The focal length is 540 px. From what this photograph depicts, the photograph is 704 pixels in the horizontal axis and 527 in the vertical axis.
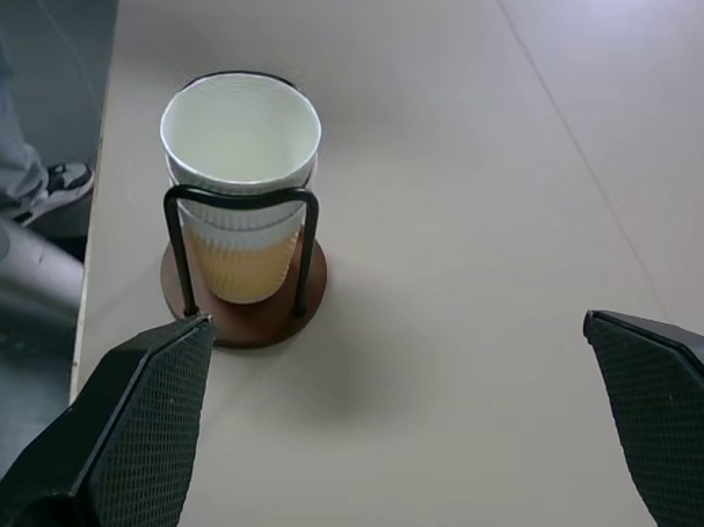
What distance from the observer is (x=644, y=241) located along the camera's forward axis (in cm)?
42.5

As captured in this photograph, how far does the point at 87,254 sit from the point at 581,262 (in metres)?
0.345

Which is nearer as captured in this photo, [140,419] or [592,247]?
[140,419]

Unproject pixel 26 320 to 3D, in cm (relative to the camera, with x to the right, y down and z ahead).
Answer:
(-31.0, 5.4, 50.4)

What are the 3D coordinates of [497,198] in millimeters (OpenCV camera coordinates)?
(114, -51, 426)

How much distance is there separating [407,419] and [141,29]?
15.65 inches

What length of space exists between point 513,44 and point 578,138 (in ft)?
0.455

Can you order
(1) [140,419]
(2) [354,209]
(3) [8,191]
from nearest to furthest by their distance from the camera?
(1) [140,419], (2) [354,209], (3) [8,191]

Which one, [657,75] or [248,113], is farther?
[657,75]

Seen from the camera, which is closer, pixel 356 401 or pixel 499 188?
pixel 356 401

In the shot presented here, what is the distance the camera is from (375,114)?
457 mm

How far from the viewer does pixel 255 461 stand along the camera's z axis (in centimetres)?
28.5

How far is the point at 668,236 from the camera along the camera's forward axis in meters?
0.433

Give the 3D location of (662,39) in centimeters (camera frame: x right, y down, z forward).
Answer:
(35.1, -25.3, 61.4)

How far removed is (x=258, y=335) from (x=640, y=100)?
451 millimetres

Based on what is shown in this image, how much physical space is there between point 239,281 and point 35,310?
32.1 centimetres

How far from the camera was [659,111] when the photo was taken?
529 mm

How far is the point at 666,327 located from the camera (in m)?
0.087

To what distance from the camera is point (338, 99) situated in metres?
0.458

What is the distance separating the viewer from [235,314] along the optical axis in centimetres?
32.3

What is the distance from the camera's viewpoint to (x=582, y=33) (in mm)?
591

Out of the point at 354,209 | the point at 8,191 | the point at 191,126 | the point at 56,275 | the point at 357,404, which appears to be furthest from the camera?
the point at 8,191
